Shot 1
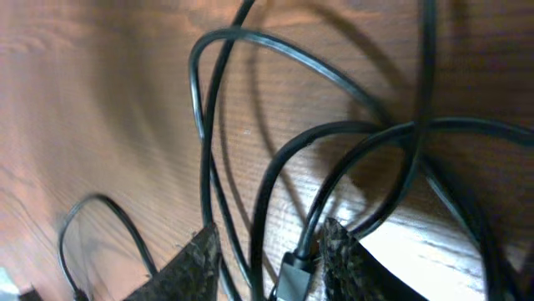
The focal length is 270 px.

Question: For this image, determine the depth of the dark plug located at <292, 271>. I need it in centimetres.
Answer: Maybe 11.1 cm.

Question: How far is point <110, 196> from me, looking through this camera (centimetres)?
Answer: I'd estimate 24.8 cm.

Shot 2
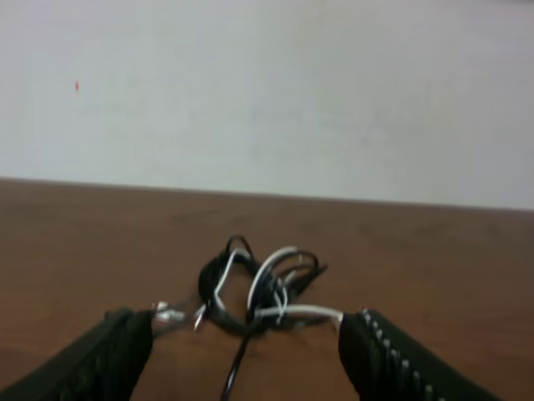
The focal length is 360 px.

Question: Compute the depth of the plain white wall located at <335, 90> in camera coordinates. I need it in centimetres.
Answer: The plain white wall located at <335, 90> sits about 57.5 cm away.

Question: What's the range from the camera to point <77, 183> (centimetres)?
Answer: It's roughly 59.8 cm from the lens.

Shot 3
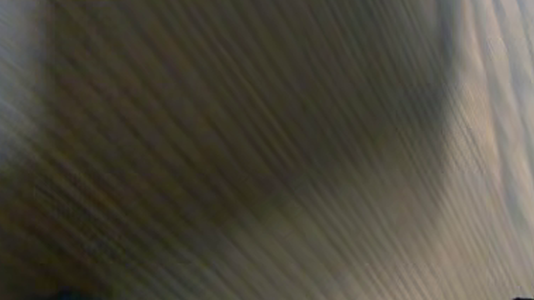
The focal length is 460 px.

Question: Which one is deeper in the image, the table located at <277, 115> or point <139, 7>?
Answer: Probably the table located at <277, 115>.

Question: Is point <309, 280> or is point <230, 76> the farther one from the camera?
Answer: Point <309, 280> is the more distant one.

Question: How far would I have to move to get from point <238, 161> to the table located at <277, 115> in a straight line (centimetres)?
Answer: I get 1.6 cm.

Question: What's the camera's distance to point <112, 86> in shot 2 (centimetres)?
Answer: Close to 53.8 cm.

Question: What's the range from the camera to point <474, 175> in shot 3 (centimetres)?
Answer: Its depth is about 16.7 cm.

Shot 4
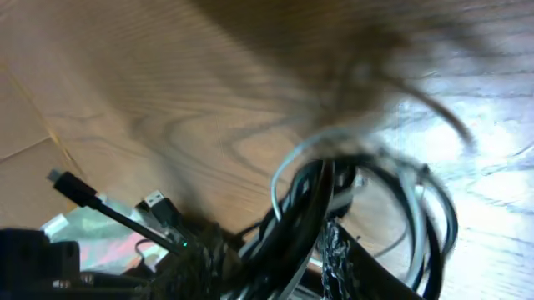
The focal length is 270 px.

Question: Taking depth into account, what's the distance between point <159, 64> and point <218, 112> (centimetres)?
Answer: Estimated: 7.9 cm.

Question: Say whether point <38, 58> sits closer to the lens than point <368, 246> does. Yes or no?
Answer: no

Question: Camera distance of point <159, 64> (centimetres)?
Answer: Point <159, 64> sits about 26.5 cm away.

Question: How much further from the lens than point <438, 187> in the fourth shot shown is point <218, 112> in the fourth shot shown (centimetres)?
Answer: My estimate is 8.9 cm.

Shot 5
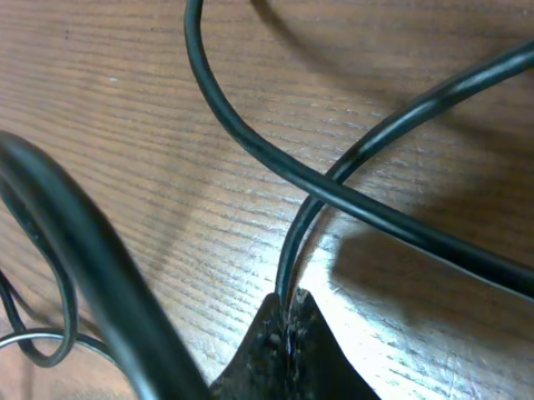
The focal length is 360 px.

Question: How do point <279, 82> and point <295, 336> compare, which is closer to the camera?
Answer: That's point <295, 336>.

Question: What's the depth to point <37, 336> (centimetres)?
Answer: Close to 18.8 cm.

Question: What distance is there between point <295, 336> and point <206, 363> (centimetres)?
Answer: About 7.9 cm.

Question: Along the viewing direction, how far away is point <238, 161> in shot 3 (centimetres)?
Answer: Around 11.7 cm.

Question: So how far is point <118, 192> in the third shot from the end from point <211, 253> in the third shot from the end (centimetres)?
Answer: About 2.9 cm apart.

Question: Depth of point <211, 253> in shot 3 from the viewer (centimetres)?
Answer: Somewhere near 11.8 cm.

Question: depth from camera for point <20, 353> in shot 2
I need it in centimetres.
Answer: Point <20, 353> in shot 2 sits about 30.1 cm away.

